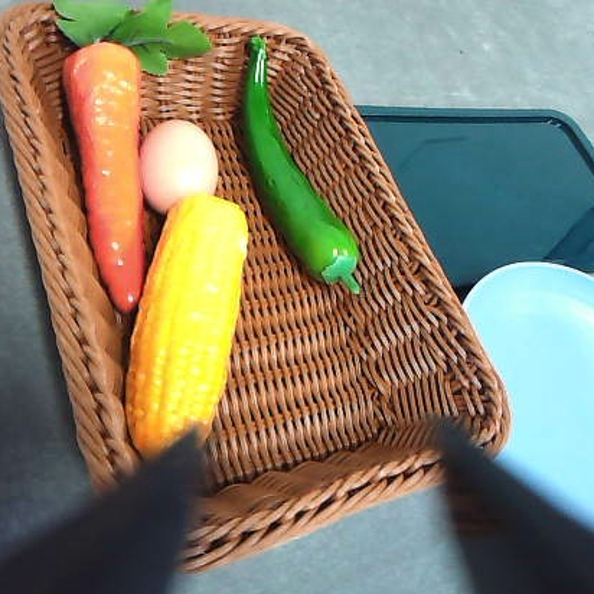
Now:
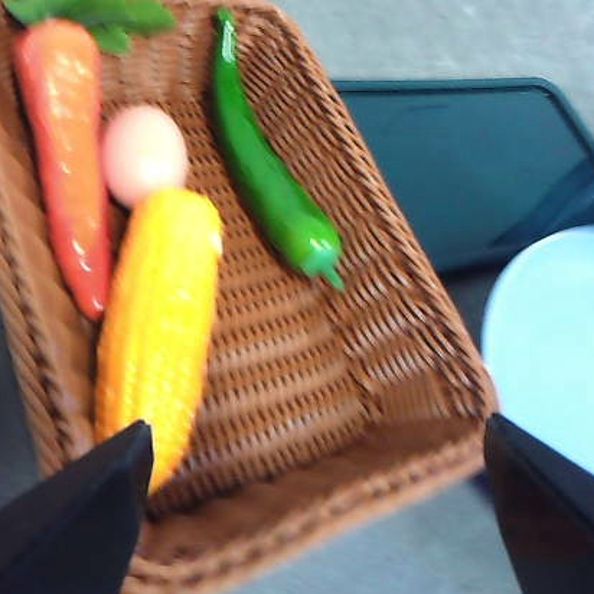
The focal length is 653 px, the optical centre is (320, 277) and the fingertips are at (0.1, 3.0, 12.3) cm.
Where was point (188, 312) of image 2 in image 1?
[215, 303]
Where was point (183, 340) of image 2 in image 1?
[210, 329]
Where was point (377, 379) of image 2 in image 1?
[390, 381]
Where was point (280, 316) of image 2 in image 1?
[299, 319]
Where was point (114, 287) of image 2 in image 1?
[147, 281]
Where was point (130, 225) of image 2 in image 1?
[163, 227]
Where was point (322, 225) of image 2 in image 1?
[341, 235]
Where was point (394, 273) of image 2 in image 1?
[409, 280]
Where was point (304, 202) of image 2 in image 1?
[326, 214]
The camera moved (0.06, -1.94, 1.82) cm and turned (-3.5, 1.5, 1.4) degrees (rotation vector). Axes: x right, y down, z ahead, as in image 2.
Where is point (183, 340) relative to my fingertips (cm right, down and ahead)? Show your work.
Match in image 1: (210, 329)
Lens distortion: small
Without the rotation = (210, 329) rotated by (3.5, -1.5, -1.4) degrees = (194, 292)
Parallax in y = 292 - 340 = -48 px
Pixels from centre = 292 - 277 = 15 px
Depth = (focal length × move down - pixels from centre × move ahead) / parallax = (653 × (-1.94) - 15 × 1.82) / (-48) = (-1266.82 - 27.3) / (-48) = -1294.12 / (-48) = 27.0 cm
Right of the camera = (x - centre x) × depth / focal length = (183 - 320) × 27.0 / 653 = -5.7 cm
Down from the camera = (y - centre y) × depth / focal length = (340 - 277) × 27.0 / 653 = 2.6 cm
From the fingertips = (right, down, depth) - fingertips = (-5.7, 2.6, 27.0) - (0.1, 3.0, 12.3) = (-5.8, -0.4, 14.7) cm
Would the fingertips close on that exact spot? no
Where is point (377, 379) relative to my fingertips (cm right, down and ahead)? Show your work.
Match in image 1: (390, 381)
Lens distortion: small
Without the rotation = (390, 381) rotated by (3.5, -1.5, -1.4) degrees = (374, 339)
Parallax in y = 339 - 379 = -40 px
Pixels from centre = 339 - 277 = 62 px
Depth = (focal length × move down - pixels from centre × move ahead) / parallax = (653 × (-1.94) - 62 × 1.82) / (-40) = (-1266.82 - 112.84) / (-40) = -1379.66 / (-40) = 34.5 cm
Right of the camera = (x - centre x) × depth / focal length = (377 - 320) × 34.5 / 653 = 3.0 cm
Down from the camera = (y - centre y) × depth / focal length = (379 - 277) × 34.5 / 653 = 5.4 cm
From the fingertips = (right, down, depth) - fingertips = (3.0, 5.4, 34.5) - (0.1, 3.0, 12.3) = (2.9, 2.4, 22.2) cm
Would the fingertips close on that exact spot? no
